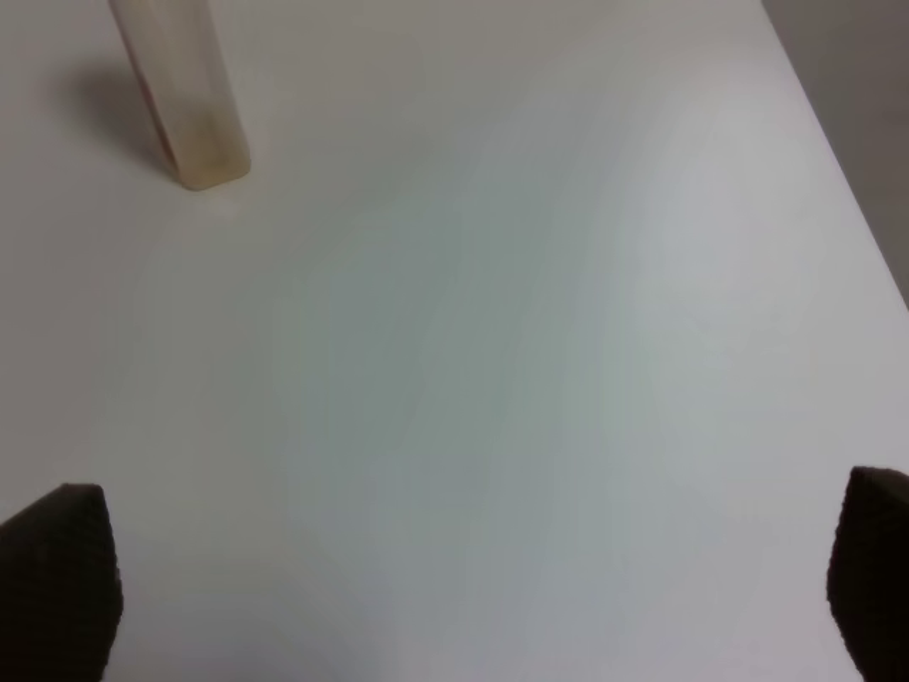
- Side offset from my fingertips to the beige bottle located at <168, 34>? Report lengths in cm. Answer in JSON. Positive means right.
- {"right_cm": -13.7}
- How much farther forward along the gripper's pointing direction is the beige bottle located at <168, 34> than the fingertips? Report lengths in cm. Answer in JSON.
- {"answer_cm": 33.3}
